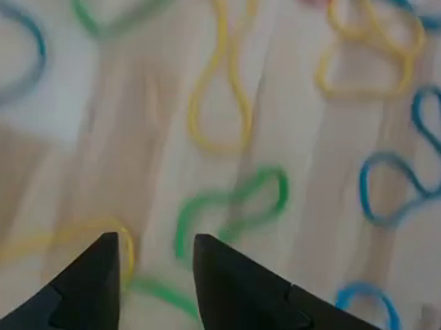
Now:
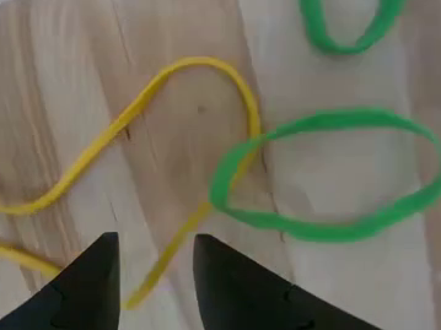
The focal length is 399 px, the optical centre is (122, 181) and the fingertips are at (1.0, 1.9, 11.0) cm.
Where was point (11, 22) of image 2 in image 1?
[29, 150]
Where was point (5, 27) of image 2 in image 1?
[25, 150]
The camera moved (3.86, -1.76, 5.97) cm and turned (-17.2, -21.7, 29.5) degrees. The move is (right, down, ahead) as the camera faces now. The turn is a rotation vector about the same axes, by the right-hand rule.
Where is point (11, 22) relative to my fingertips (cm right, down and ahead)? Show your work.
Match in image 1: (29, 150)
Lens distortion: small
Without the rotation = (29, 150) rotated by (17.2, 21.7, -29.5) degrees = (141, 43)
Disparity in x = 141 - 11 = 130 px
Pixels from centre = 141 - 122 = 19 px
Depth = (focal length * move right - pixels from centre * move ahead) / disparity = (399 * 3.86 - 19 * 5.97) / 130 = (1540.14 - 113.43) / 130 = 1426.71 / 130 = 11.0 cm
Right of the camera = (x - centre x) * depth / focal length = (11 - 122) * 11.0 / 399 = -3.1 cm
Down from the camera = (y - centre y) * depth / focal length = (22 - 181) * 11.0 / 399 = -4.4 cm
Offset = (right, down, depth) - fingertips = (-3.1, -4.4, 11.0) - (1.0, 1.9, 11.0) = (-4.1, -6.3, 0.0) cm
Between the fingers? no
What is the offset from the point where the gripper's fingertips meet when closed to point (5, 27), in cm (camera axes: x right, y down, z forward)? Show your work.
Match in image 1: (25, 150)
Lens distortion: small
Without the rotation = (25, 150) rotated by (17.2, 21.7, -29.5) degrees = (137, 45)
Disparity in x = 137 - 5 = 132 px
Pixels from centre = 137 - 122 = 15 px
Depth = (focal length * move right - pixels from centre * move ahead) / disparity = (399 * 3.86 - 15 * 5.97) / 132 = (1540.14 - 89.55) / 132 = 1450.59 / 132 = 11.0 cm
Right of the camera = (x - centre x) * depth / focal length = (5 - 122) * 11.0 / 399 = -3.2 cm
Down from the camera = (y - centre y) * depth / focal length = (27 - 181) * 11.0 / 399 = -4.2 cm
Offset = (right, down, depth) - fingertips = (-3.2, -4.2, 11.0) - (1.0, 1.9, 11.0) = (-4.2, -6.1, 0.0) cm
Between the fingers? no
